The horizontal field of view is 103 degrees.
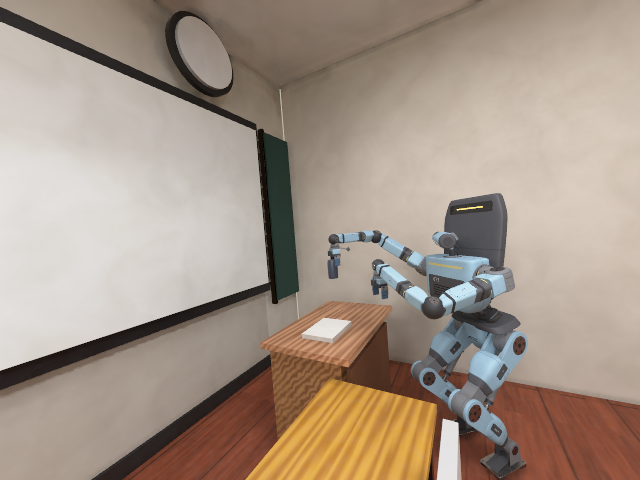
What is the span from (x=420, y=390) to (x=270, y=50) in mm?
3518

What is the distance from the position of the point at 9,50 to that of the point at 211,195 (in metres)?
1.214

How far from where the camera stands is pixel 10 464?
1.236 meters

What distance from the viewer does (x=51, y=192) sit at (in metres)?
1.314

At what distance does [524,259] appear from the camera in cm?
215.3

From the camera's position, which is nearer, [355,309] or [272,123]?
[355,309]

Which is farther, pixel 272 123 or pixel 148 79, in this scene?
pixel 272 123

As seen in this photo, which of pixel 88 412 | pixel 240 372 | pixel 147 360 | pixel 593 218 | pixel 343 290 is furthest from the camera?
pixel 343 290

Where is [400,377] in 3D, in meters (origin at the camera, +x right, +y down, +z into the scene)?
(0.771, 1.318, 2.452)

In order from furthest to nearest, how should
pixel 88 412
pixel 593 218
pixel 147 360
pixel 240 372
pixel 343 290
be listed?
pixel 343 290
pixel 240 372
pixel 593 218
pixel 147 360
pixel 88 412

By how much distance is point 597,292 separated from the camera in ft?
6.405

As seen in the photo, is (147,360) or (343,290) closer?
(147,360)

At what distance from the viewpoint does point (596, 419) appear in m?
1.790

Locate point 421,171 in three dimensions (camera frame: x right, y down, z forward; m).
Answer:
(0.988, -0.667, 2.492)

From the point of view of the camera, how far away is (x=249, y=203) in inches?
99.87

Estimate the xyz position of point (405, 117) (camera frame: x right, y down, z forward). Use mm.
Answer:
(844, -1210, 2527)

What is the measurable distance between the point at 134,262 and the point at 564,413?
10.419 ft

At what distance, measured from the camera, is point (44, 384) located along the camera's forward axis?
1347 mm

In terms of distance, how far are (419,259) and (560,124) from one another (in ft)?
5.111

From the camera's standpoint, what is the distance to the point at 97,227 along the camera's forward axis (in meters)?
1.473

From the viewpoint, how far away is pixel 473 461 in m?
1.550

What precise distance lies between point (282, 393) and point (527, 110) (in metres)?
2.823

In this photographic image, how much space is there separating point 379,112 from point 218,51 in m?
1.584
